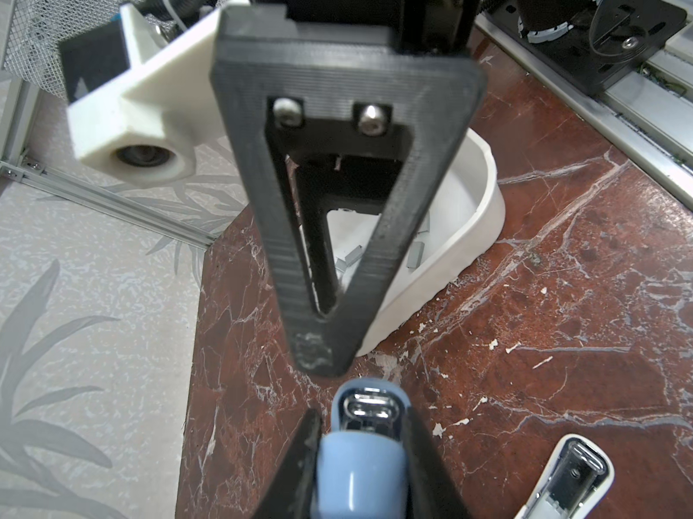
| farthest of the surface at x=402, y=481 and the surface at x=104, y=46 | The surface at x=104, y=46 |
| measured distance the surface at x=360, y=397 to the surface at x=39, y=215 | 31 inches |
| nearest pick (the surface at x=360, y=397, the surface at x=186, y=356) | The surface at x=360, y=397 |
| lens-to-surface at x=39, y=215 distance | 24 inches |
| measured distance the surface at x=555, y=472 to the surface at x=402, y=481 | 7 inches |
